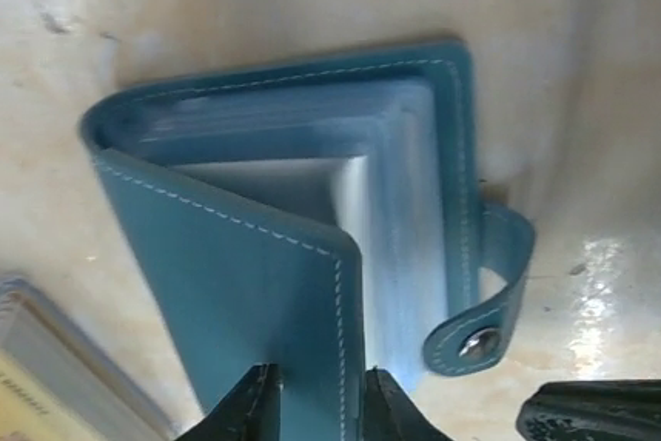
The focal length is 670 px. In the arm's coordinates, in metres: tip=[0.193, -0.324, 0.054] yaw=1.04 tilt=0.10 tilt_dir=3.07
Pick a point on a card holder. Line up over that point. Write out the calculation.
Card holder: pixel (316, 233)
Going straight down, the gripper lands at: (316, 385)
Offset right in the picture ≈ 0.000 m
Offset up in the picture ≈ 0.046 m
Picture right, in the arm's axes = (cos(yaw), sin(yaw)) = (cos(1.04), sin(1.04)) = (0.506, 0.862)
Picture up, in the arm's axes = (-sin(yaw), cos(yaw)) = (-0.862, 0.506)
Move = offset right × picture right + offset up × picture up = 0.000 × (0.506, 0.862) + 0.046 × (-0.862, 0.506) = (-0.040, 0.023) m
New position = tip + move = (0.193, -0.324) + (-0.040, 0.023) = (0.153, -0.301) m
Distance to move = √((-0.040)² + 0.023²) = 0.046 m
Already lined up (within 0.02 m)? 0.046 ≥ 0.02, so no
